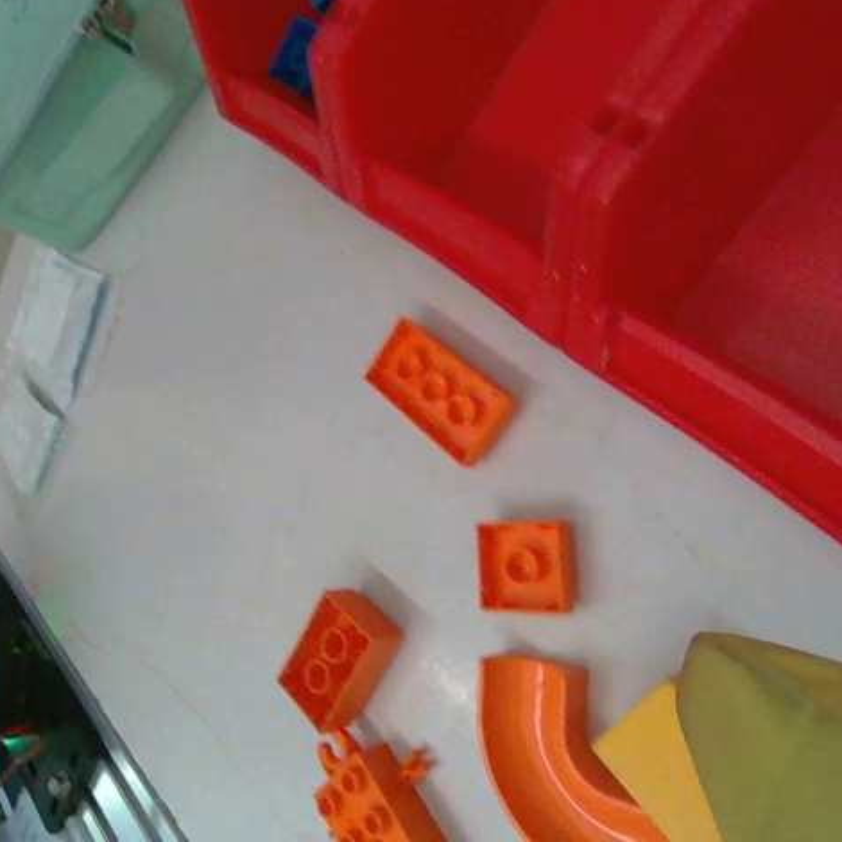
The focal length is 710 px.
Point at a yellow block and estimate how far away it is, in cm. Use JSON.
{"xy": [642, 747], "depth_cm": 19.5}
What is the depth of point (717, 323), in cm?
22.3
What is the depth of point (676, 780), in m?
0.188
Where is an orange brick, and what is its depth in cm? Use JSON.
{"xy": [443, 395], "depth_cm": 27.8}
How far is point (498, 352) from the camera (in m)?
0.278
